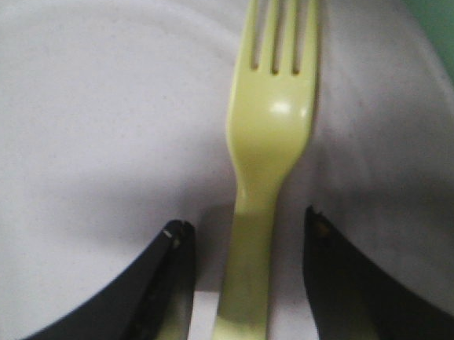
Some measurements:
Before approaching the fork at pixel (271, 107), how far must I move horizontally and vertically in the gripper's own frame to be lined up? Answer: Shift 0.6 centimetres to the right and 4.2 centimetres up.
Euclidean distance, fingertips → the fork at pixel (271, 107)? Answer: About 4.3 centimetres from the fork at pixel (271, 107).
